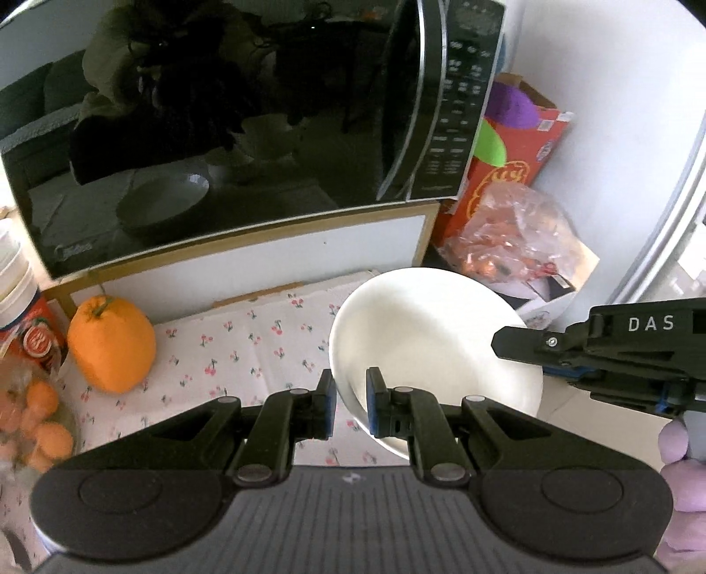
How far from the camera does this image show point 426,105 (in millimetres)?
223

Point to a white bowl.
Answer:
[434, 349]

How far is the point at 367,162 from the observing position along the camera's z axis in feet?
0.938

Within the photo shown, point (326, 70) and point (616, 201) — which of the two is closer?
point (326, 70)

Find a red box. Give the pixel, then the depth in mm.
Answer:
(516, 168), 517 mm

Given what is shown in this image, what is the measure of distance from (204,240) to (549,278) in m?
0.628

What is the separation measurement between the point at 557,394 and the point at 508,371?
680mm

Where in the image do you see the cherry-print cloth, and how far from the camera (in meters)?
[246, 353], 0.321 meters

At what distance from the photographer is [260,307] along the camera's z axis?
1.194 feet

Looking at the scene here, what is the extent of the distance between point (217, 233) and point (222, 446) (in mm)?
226

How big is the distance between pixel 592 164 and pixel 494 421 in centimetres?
66.9

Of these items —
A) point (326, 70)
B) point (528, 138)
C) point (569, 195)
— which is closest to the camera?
point (326, 70)

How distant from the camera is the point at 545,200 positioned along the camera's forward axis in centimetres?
50.0

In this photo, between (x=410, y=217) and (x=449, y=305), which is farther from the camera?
(x=410, y=217)

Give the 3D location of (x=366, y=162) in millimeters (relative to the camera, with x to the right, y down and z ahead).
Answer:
(14, -126, 285)

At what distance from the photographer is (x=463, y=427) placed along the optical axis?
8.8 cm

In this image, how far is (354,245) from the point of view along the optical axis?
40.8 cm

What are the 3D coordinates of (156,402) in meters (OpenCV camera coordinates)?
(-0.187, 0.099, 0.265)

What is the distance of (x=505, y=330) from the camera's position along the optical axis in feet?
0.559

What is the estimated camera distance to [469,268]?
0.548m
